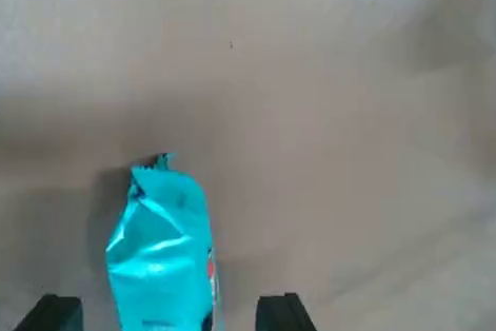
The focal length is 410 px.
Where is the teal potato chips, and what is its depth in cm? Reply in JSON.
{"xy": [165, 276], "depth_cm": 14.6}
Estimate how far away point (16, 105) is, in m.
0.157
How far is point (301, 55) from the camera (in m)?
0.204
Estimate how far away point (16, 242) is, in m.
0.167
